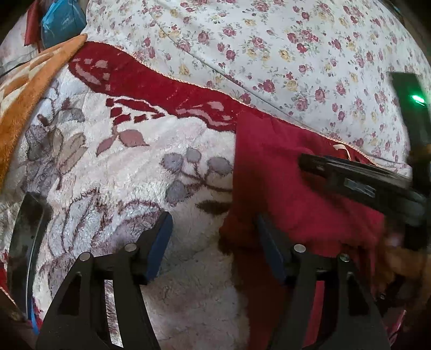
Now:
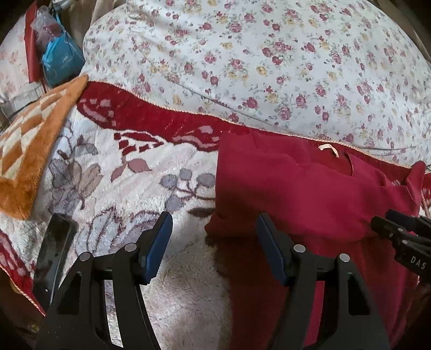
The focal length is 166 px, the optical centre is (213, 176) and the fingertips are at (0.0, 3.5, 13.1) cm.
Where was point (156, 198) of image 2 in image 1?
[156, 183]
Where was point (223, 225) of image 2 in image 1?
[243, 230]
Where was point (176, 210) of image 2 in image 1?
[180, 201]
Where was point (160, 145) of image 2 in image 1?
[160, 117]
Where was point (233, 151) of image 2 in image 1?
[253, 137]
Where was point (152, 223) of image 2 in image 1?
[149, 220]
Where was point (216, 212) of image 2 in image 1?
[234, 211]
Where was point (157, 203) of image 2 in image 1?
[157, 191]
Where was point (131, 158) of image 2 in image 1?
[124, 129]
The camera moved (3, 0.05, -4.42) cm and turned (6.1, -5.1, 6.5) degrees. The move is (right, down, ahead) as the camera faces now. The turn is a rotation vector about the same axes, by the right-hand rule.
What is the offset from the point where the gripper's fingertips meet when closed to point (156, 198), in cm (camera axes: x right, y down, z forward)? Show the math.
In image 1: (156, 183)
Lens distortion: small
With the camera's turn undone = (156, 183) rotated by (-6.1, 5.1, -6.5) degrees = (174, 206)
Parallax in x = 174 − 156 = 18 px
Pixels from centre = 174 − 213 = -39 px
Depth = (focal length × move right − pixels from centre × move ahead) ÷ parallax = (166 × 3 − (-39) × (-4.42)) ÷ 18 = (498 − 172.38) ÷ 18 = 325.62 ÷ 18 = 18.1 cm
Right of the camera ≈ -6.5 cm
Down from the camera ≈ 2.5 cm
Offset = (right, down, depth) − fingertips = (-6.5, 2.5, 18.1) − (0.0, 3.5, 13.1) = (-6.5, -1.0, 5.0) cm
Is that point where the fingertips would close? no
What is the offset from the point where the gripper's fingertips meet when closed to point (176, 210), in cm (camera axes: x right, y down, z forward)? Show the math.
In image 1: (180, 201)
Lens distortion: small
With the camera's turn undone = (180, 201) rotated by (-6.1, 5.1, -6.5) degrees = (199, 222)
Parallax in x = 199 − 176 = 23 px
Pixels from centre = 199 − 213 = -14 px
Depth = (focal length × move right − pixels from centre × move ahead) ÷ parallax = (166 × 3 − (-14) × (-4.42)) ÷ 23 = (498 − 61.88) ÷ 23 = 436.12 ÷ 23 = 19.0 cm
Right of the camera ≈ -4.4 cm
Down from the camera ≈ 4.0 cm
Offset = (right, down, depth) − fingertips = (-4.4, 4.0, 19.0) − (0.0, 3.5, 13.1) = (-4.4, 0.5, 5.9) cm
Is that point where the fingertips would close? no
